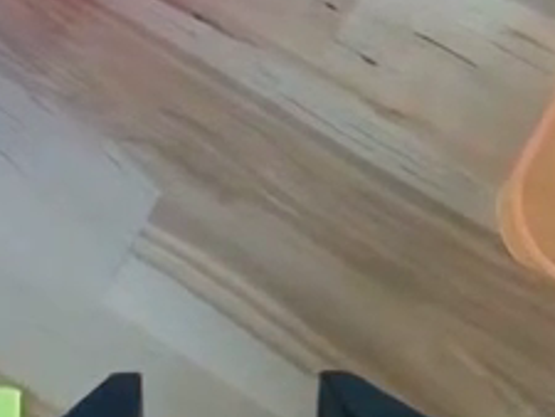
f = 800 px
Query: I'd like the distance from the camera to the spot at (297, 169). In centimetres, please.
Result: 24.0 centimetres.
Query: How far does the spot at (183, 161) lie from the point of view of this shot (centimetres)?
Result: 24.3 centimetres.
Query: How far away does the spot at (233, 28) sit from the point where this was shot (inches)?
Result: 9.7 inches.
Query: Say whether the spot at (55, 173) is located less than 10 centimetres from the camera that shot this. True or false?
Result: False.
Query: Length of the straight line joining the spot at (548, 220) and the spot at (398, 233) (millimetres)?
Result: 40 millimetres.
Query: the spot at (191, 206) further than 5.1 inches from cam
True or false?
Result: True.
